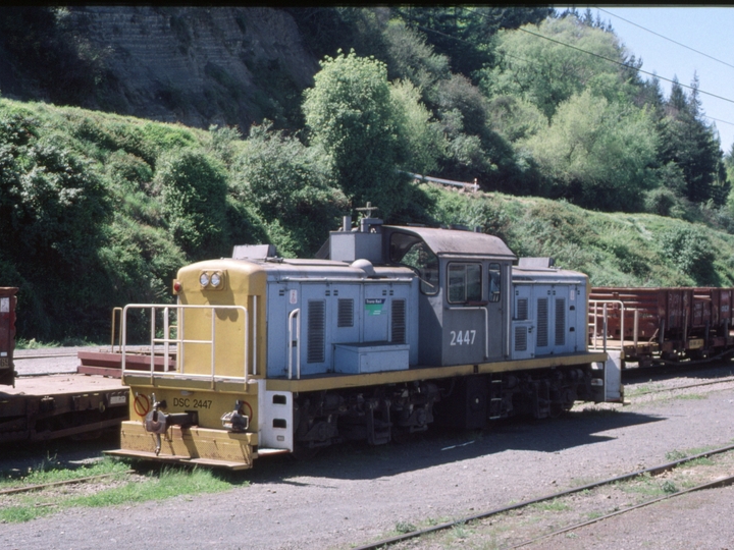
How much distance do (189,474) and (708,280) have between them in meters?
47.3

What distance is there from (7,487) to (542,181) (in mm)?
61562

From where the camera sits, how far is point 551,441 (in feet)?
40.3

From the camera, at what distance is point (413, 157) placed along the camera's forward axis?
162 ft

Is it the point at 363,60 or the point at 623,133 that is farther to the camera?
the point at 623,133

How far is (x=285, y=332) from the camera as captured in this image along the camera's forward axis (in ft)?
34.1

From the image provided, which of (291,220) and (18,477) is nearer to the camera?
(18,477)

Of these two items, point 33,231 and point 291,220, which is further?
point 291,220

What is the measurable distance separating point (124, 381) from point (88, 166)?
58.8ft

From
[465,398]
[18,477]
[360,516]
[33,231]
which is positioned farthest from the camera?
[33,231]

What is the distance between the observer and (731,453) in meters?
11.5

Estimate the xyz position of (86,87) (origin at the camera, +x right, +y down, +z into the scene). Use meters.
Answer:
(-14.68, -9.83, 42.92)

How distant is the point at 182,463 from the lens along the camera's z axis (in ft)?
32.1

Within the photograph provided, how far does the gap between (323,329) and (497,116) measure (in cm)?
6708

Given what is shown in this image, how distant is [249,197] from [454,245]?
24.3m

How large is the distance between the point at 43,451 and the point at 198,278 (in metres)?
3.40

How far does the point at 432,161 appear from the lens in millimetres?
53987

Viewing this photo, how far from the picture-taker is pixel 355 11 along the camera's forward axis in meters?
67.3

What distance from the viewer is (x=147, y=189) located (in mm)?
32621

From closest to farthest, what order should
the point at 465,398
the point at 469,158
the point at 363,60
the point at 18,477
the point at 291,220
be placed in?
the point at 18,477, the point at 465,398, the point at 291,220, the point at 363,60, the point at 469,158

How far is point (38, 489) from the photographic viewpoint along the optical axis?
893cm

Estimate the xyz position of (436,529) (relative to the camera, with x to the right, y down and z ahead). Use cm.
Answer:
(63, 228, 735)

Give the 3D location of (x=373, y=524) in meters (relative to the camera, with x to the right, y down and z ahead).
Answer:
(0.06, 2.31, 7.60)
